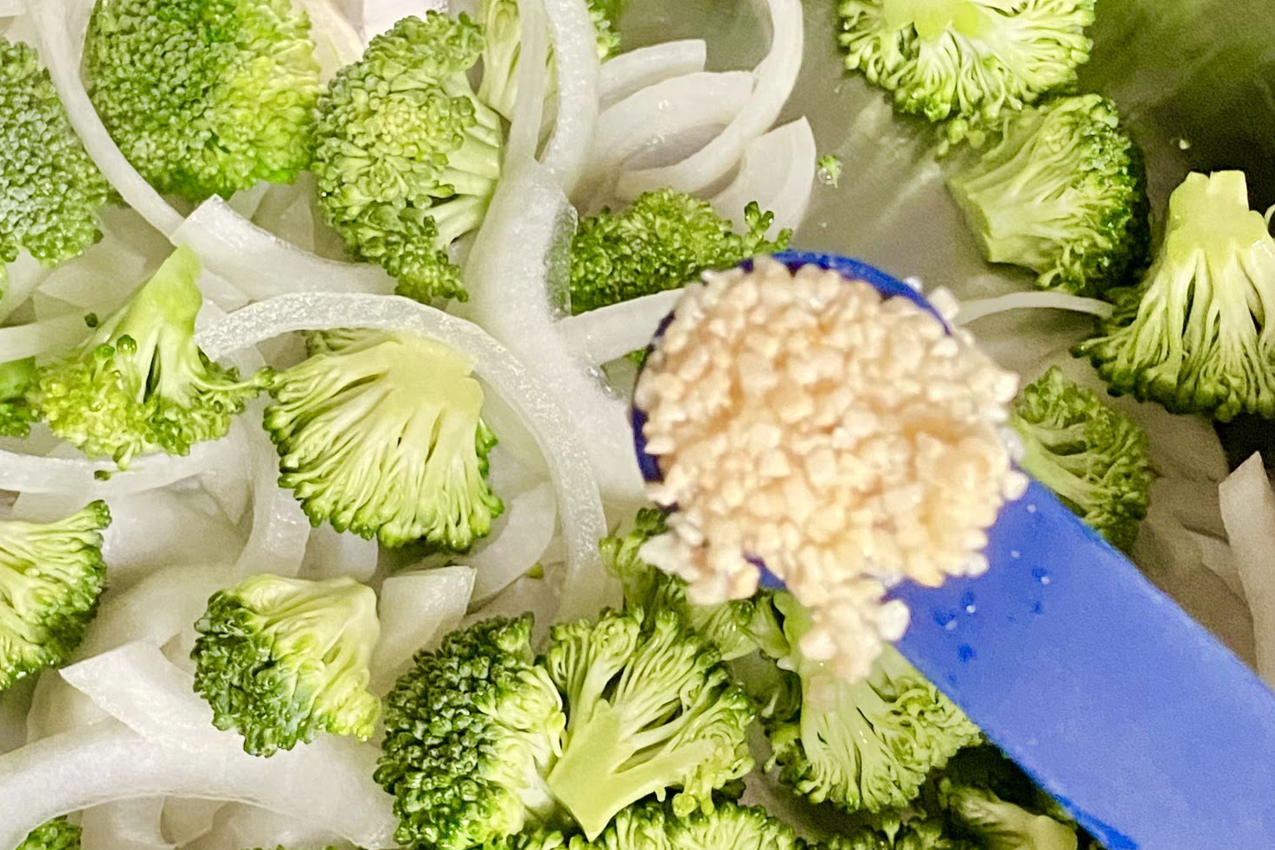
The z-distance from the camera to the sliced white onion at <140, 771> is 365 mm.
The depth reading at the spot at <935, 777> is 379 mm.
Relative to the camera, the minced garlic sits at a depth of 302 mm.
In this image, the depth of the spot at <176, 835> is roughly 380 mm.
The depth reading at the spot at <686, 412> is 308 mm.
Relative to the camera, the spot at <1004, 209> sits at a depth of 400 mm.
